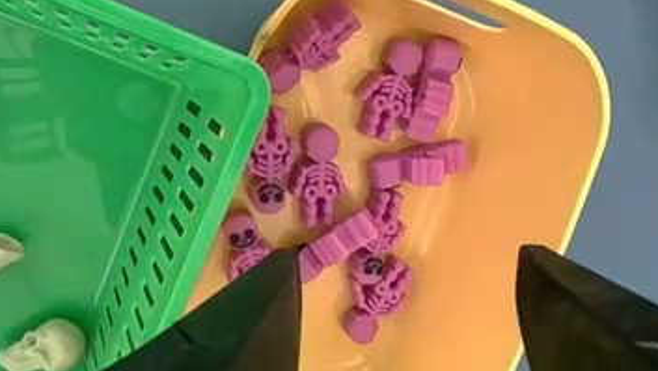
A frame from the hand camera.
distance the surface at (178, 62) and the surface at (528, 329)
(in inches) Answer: Somewhere around 4.1 in.
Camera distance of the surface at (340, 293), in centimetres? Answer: The depth is 22.4 cm.
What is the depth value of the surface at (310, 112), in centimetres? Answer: Somewhere near 20.3 cm.
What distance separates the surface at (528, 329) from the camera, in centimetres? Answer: 10.0 cm from the camera.
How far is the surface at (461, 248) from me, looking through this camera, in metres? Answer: Depth: 0.217 m.
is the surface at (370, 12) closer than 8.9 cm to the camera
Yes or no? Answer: no
